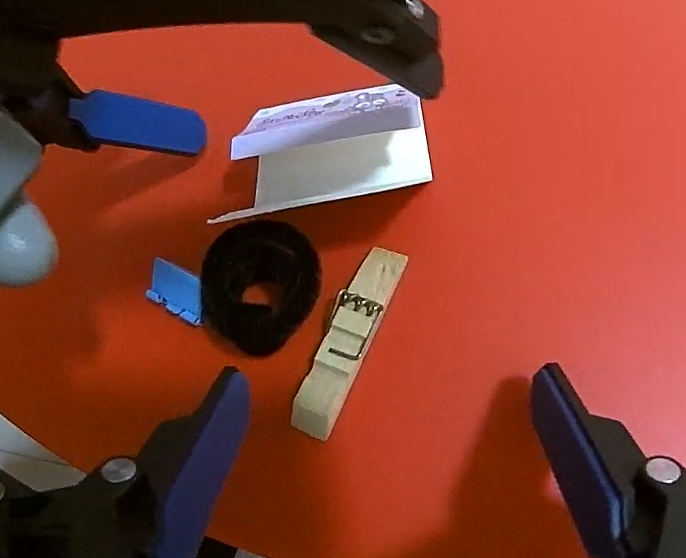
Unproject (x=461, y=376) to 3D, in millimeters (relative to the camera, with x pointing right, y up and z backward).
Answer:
(32, -27, -129)

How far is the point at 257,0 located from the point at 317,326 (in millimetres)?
96

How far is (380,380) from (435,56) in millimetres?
88

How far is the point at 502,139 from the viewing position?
15.6 cm

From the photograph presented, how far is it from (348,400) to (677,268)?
107mm

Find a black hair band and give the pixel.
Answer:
(262, 298)

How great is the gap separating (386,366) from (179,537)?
76 millimetres

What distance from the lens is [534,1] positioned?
0.594ft

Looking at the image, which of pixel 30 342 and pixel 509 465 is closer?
pixel 509 465

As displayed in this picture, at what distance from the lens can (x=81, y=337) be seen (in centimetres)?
16.8

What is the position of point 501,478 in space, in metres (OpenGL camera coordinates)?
(0.041, -0.053, -0.115)

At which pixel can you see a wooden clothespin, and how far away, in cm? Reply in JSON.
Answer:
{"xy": [350, 341], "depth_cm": 13.5}

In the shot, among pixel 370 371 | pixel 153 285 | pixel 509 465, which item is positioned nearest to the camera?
pixel 509 465

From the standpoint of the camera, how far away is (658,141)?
140 millimetres

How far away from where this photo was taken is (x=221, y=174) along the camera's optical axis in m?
0.18

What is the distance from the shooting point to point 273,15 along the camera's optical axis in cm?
7.4

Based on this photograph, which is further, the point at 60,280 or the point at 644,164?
the point at 60,280

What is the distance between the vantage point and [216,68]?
21.1 centimetres

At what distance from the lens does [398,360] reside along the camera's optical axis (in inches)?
5.32
